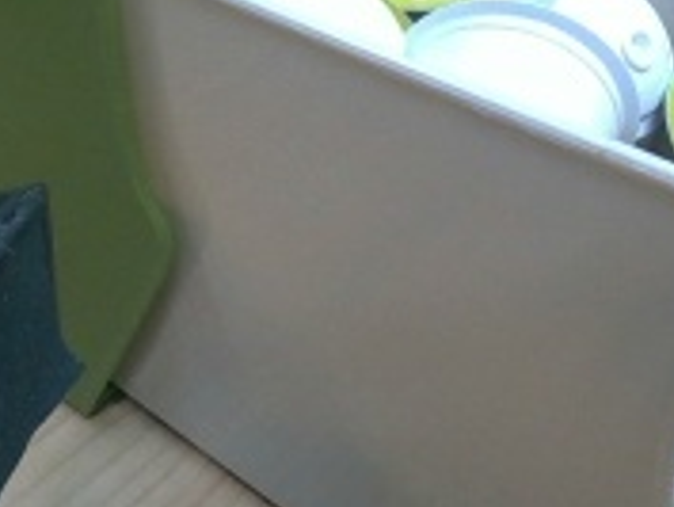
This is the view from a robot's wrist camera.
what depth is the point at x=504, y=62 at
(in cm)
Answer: Approx. 16.2 centimetres.
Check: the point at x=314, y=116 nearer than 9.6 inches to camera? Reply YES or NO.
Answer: YES.
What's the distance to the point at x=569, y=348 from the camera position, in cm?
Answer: Approx. 10.6 centimetres.
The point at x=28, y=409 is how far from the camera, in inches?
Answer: Approx. 3.7 inches.
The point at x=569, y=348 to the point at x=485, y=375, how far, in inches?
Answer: Approx. 0.4 inches.
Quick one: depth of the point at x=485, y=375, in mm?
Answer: Approx. 105 millimetres.
